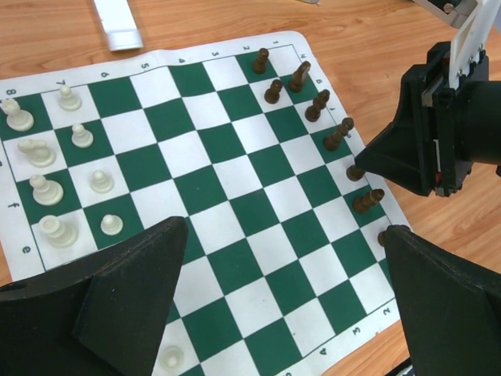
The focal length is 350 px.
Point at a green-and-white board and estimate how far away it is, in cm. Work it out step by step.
Pixel: (213, 183)
Edge pixels: (5, 256), (385, 184)
Size in the image = sqrt((385 - 5)^2 + (256 - 184)^2) = 387 px
True size: about 34.0 cm
Depth = focal length * true size / size in the image = 350 * 34.0 / 387 = 30.7 cm
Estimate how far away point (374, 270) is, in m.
0.336
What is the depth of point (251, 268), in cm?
29.9
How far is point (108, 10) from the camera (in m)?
0.321
